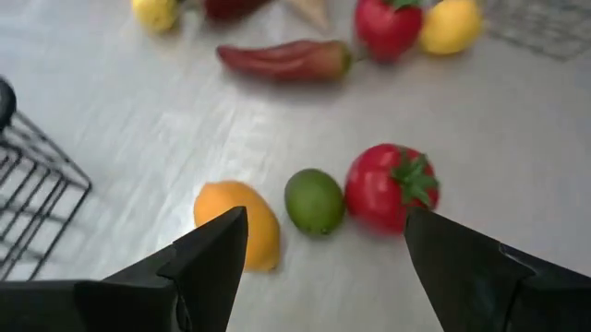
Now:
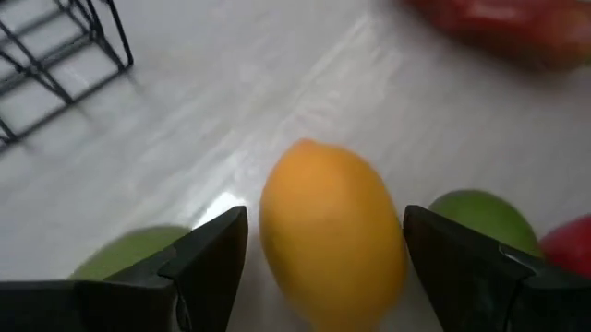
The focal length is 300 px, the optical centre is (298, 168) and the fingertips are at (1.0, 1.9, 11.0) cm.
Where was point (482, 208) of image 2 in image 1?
[308, 181]
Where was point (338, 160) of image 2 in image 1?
[227, 188]
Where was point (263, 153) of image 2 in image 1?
[191, 199]
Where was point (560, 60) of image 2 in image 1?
[333, 75]
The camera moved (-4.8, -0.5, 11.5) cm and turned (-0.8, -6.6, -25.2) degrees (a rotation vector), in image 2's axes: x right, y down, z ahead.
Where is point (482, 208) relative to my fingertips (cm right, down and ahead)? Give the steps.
Same point in image 1: (308, 181)
Lens distortion: small
Corrected for the turn = (308, 181) rotated by (0.8, 6.6, 25.2) degrees = (336, 188)
Disparity in x = 336 - 482 = -146 px
Pixels from centre = 336 - 298 = 38 px
Depth = (focal length * move right - pixels from centre * move ahead) / disparity = (300 * (-4.8) - 38 * 11.5) / (-146) = (-1440 - 437) / (-146) = -1877 / (-146) = 12.9 cm
Right of the camera = (x - centre x) * depth / focal length = (482 - 298) * 12.9 / 300 = 7.9 cm
Down from the camera = (y - centre y) * depth / focal length = (208 - 168) * 12.9 / 300 = 1.7 cm
Offset = (right, down, depth) - fingertips = (7.9, 1.7, 12.9) - (1.0, 1.9, 11.0) = (6.9, -0.2, 1.9) cm
If I closed now, would that point be between the fingertips? no
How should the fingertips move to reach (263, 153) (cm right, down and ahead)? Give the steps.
Same point in image 1: (191, 199)
Lens distortion: small
Corrected for the turn = (191, 199) rotated by (0.8, 6.6, 25.2) degrees = (226, 154)
Disparity in x = 226 - 263 = -37 px
Pixels from centre = 226 - 298 = -72 px
Depth = (focal length * move right - pixels from centre * move ahead) / disparity = (300 * (-4.8) - (-72) * 11.5) / (-37) = (-1440 - (-828)) / (-37) = -612 / (-37) = 16.5 cm
Right of the camera = (x - centre x) * depth / focal length = (263 - 298) * 16.5 / 300 = -1.9 cm
Down from the camera = (y - centre y) * depth / focal length = (153 - 168) * 16.5 / 300 = -0.8 cm
Offset = (right, down, depth) - fingertips = (-1.9, -0.8, 16.5) - (1.0, 1.9, 11.0) = (-2.9, -2.7, 5.5) cm
If I closed now, would that point be between the fingertips? no
